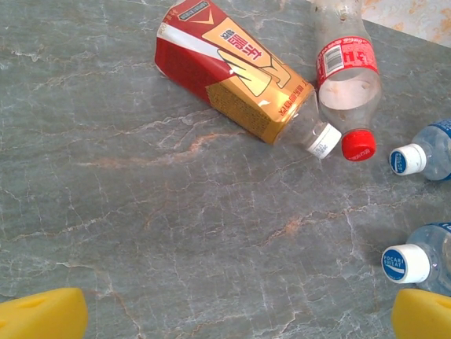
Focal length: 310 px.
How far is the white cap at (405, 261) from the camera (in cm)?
24.3
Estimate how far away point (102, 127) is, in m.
0.26
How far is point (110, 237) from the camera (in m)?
0.23
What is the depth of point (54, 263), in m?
0.21
